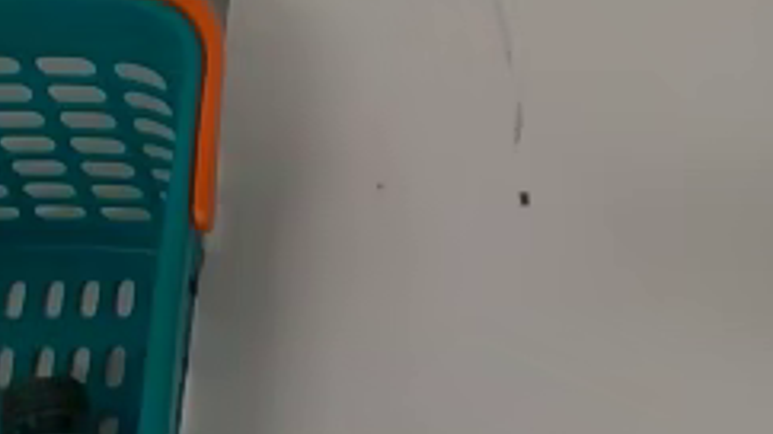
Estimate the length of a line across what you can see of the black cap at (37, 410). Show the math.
Physical size: about 3.7 cm
Opposite edges: (1, 410), (87, 410)
Apparent size = 87 - 1 = 86 px
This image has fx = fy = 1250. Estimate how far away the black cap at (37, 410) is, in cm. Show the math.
Depth = focal length * physical size / apparent size = 1250 * 3.7 / 86 = 53.8 cm
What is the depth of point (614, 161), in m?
0.51
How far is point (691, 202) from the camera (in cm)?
50.3
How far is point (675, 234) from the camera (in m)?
0.50
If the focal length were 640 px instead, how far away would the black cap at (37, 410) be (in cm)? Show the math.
Depth = focal length * physical size / apparent size = 640 * 3.7 / 86 = 27.5 cm
